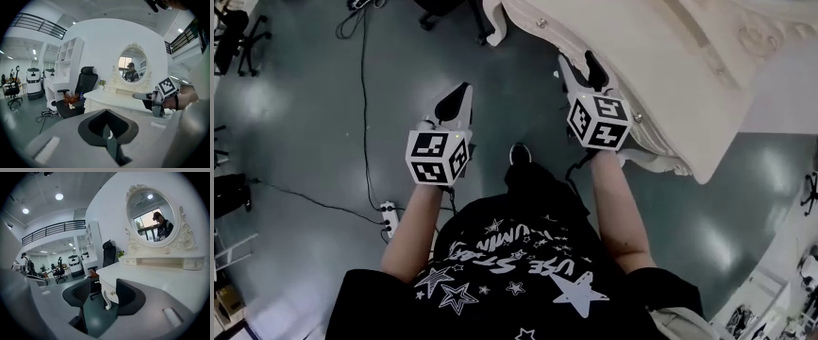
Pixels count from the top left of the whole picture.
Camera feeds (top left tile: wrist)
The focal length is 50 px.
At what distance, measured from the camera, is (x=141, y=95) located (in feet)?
0.627

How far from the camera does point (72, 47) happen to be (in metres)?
0.907

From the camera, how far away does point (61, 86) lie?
0.771 meters

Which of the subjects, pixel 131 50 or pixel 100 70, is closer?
pixel 131 50

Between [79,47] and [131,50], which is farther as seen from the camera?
[79,47]

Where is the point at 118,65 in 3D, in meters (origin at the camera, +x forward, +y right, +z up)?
(0.717, 0.196, 0.290)

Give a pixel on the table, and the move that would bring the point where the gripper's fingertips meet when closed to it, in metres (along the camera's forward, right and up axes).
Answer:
[108, 98], offset (0.386, 0.019, -0.089)

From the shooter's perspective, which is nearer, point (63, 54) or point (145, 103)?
point (145, 103)

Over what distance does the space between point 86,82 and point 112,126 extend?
2.936ft

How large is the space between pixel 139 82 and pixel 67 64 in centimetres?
188.6

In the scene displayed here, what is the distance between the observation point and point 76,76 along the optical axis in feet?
3.615

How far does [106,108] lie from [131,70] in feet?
2.134

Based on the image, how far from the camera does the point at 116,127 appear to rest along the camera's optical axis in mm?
70

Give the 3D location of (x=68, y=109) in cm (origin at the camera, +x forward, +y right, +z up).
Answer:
(58.0, -54.7, -36.3)

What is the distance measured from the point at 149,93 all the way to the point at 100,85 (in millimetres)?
659

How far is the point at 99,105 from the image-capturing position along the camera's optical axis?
424mm

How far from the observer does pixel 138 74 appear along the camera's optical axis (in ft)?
2.200

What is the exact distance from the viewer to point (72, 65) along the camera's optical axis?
0.952m
